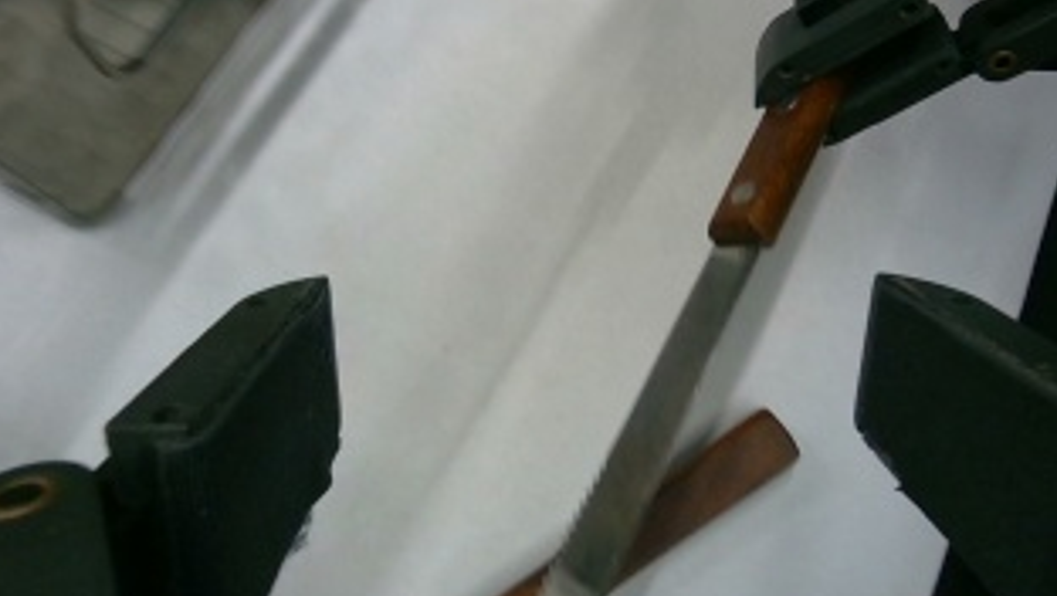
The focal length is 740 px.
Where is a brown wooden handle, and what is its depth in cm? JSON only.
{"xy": [774, 167], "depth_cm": 15.7}
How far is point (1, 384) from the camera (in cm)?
18.9
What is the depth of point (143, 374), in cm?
19.2
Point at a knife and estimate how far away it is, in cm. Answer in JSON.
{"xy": [740, 462], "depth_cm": 18.9}
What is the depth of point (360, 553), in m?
0.184
